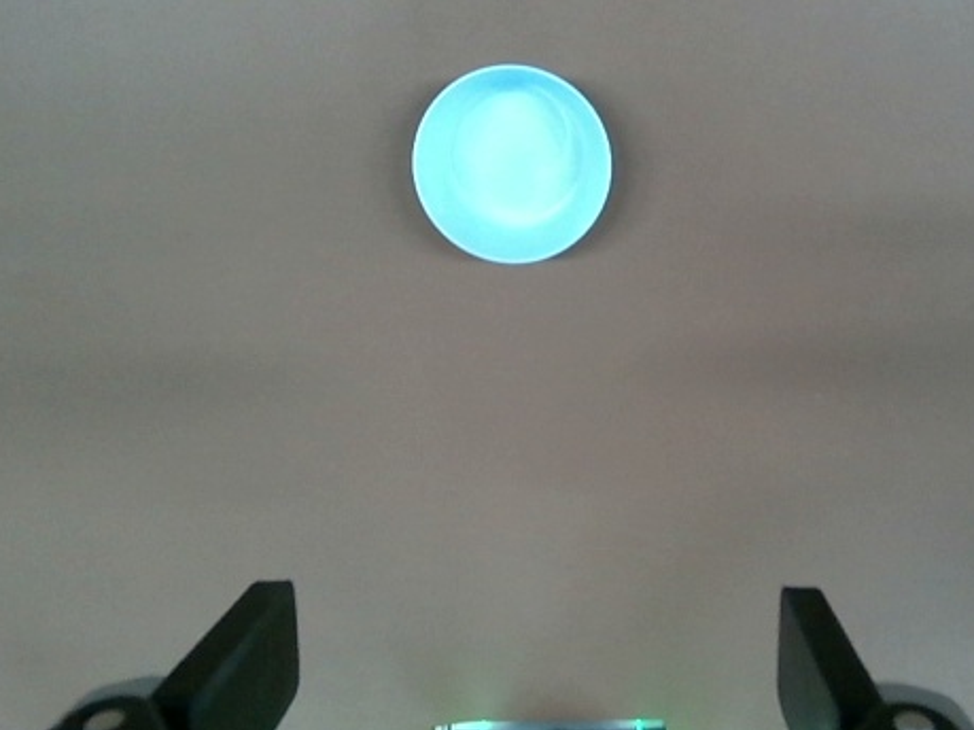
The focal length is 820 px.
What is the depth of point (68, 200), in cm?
53.2
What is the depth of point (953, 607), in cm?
65.8
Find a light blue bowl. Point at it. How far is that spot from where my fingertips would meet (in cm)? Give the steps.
Where the fingertips would meet: at (545, 605), depth ~ 16.4 cm
Light blue bowl: at (512, 164), depth ~ 53.6 cm
Ahead = object depth - fingertip depth = 53.6 - 16.4 = 37.2 cm
Right of the fingertips ~ -4.6 cm
Down from the fingertips ~ -15.2 cm
Total distance = sqrt(ahead**2 + right**2 + down**2) = sqrt(37.2**2 + (-4.6)**2 + (-15.2)**2) = 40.4 cm
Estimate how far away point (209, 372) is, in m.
0.572
